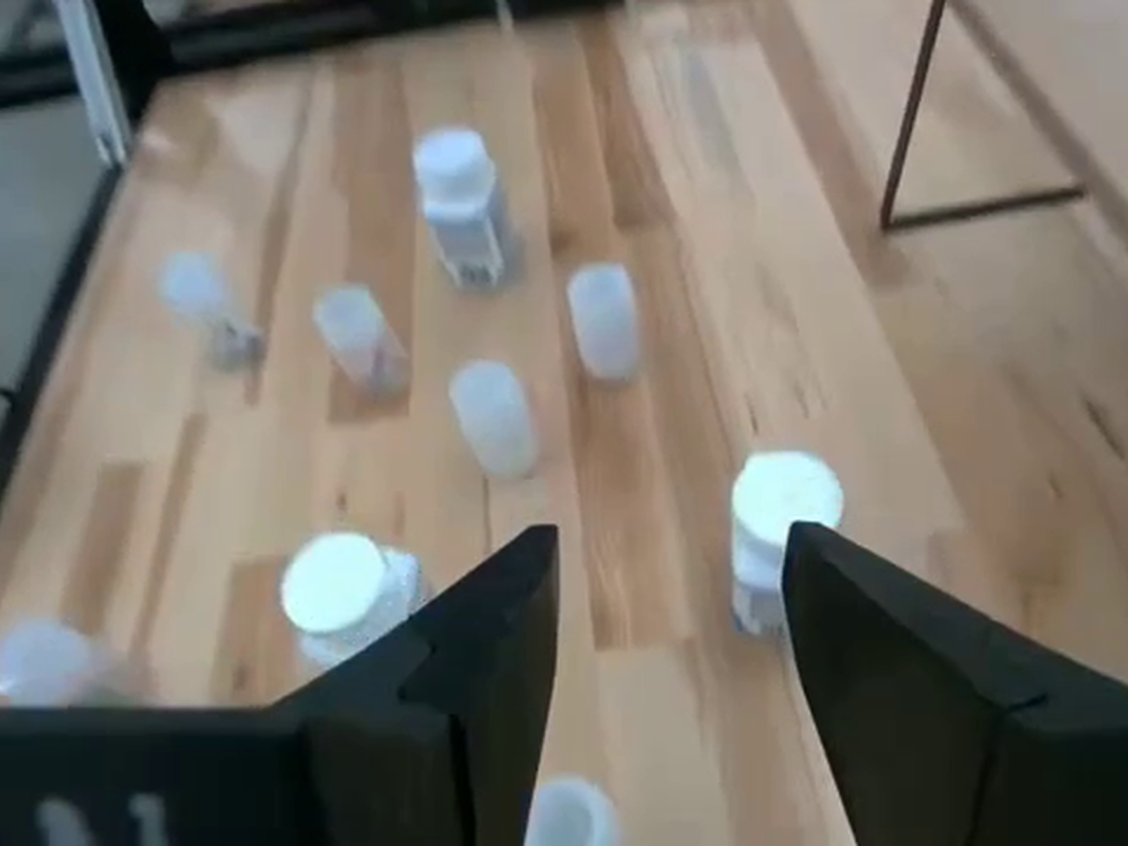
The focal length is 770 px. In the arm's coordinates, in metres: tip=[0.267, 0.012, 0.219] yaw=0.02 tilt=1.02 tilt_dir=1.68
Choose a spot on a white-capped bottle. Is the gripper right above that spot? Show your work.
White-capped bottle: at (461, 196)
Where the gripper would land: (719, 840)
Gap right in the picture ≈ -0.109 m
Gap up in the picture ≈ 0.302 m
Picture right, in the arm's axes = (cos(yaw), sin(yaw)) = (cos(0.02), sin(0.02)) = (1.000, 0.020)
Picture up, in the arm's axes = (-sin(yaw), cos(yaw)) = (-0.020, 1.000)
Move = gap right × picture right + gap up × picture up = -0.109 × (1.000, 0.020) + 0.302 × (-0.020, 1.000) = (-0.115, 0.300) m
Goal = tip + move = (0.267, 0.012) + (-0.115, 0.300) = (0.152, 0.312) m
Distance to move = √((-0.115)² + 0.300²) = 0.321 m
Lined up (within 0.02 m)? 0.321 ≥ 0.02, so no
